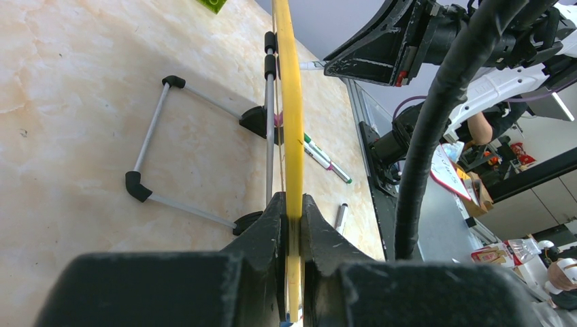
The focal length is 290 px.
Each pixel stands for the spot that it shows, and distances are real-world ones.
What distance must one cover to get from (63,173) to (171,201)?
76 mm

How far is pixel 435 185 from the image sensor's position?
0.862 metres

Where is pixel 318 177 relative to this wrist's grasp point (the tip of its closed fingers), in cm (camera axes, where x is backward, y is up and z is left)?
(-28.7, -0.1, -3.7)

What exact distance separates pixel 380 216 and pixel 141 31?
1.441 feet

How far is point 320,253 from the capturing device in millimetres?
81

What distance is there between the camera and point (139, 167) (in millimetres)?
242

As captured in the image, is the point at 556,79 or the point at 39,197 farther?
the point at 556,79

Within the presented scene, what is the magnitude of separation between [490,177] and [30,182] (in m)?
4.572

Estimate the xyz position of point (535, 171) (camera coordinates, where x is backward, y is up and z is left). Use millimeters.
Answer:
(-3137, -85, -2612)

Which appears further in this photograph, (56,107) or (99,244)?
(56,107)

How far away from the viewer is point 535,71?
0.512 m

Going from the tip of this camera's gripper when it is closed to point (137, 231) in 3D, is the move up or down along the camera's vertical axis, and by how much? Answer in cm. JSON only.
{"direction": "down", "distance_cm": 3.0}

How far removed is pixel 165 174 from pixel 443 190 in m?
0.872

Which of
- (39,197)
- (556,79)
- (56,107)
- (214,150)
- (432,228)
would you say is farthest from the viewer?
(432,228)

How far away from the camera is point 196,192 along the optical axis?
0.269m

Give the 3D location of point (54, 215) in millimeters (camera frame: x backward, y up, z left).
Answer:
(-184, -33, 151)

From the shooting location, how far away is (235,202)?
0.297m

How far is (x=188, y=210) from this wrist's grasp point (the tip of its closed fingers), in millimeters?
138

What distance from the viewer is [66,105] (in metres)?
0.226

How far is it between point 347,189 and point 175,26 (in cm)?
34.2

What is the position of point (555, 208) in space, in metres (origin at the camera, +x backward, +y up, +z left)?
(-2.929, -0.449, -2.644)

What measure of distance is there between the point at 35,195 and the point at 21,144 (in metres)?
0.038

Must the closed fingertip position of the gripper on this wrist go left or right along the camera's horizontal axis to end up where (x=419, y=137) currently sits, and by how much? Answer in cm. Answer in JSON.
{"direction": "right", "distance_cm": 4.0}

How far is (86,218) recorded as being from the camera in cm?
19.5

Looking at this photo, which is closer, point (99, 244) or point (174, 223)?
point (99, 244)

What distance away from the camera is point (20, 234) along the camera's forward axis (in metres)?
0.167

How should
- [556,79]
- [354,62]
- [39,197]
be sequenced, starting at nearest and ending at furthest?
[39,197] → [354,62] → [556,79]
